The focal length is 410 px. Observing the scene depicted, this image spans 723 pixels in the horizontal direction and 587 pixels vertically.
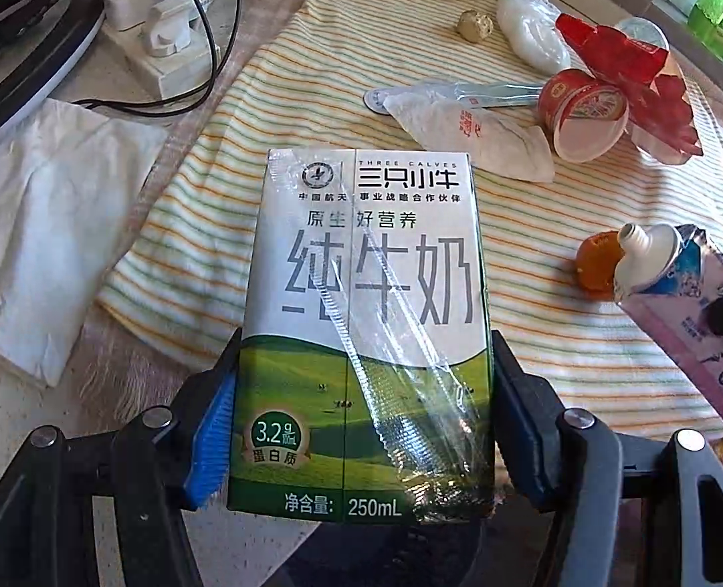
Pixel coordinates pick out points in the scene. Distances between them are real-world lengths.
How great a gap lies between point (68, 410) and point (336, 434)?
169 millimetres

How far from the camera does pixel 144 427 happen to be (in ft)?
0.245

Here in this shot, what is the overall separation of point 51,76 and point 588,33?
37.7 cm

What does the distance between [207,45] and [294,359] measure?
0.263 m

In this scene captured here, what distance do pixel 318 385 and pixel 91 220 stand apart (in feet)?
0.655

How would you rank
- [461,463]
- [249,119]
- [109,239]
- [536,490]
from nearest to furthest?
[536,490] < [461,463] < [109,239] < [249,119]

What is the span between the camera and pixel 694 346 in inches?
6.33

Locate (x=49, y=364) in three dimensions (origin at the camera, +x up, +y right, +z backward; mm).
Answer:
(-44, -163, -170)

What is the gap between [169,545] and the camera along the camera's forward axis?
0.050 metres

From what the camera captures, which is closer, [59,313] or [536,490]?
[536,490]

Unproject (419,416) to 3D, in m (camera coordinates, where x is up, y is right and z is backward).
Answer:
(-0.029, 0.014, -0.095)

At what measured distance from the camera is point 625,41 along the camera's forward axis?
182 mm

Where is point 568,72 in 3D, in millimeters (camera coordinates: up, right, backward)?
(165, 162, -255)

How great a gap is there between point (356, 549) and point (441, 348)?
0.139 metres

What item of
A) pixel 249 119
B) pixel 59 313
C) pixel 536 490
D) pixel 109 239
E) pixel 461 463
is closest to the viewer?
pixel 536 490

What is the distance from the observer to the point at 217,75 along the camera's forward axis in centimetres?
25.4

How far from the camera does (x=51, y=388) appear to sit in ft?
0.562

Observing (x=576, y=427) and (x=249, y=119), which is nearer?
(x=576, y=427)

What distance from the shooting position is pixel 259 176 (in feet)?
0.756

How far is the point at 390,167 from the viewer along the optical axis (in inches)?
4.50

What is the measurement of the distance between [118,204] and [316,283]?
7.17 inches

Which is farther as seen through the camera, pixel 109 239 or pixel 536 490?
pixel 109 239

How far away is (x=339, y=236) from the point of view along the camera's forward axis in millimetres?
107
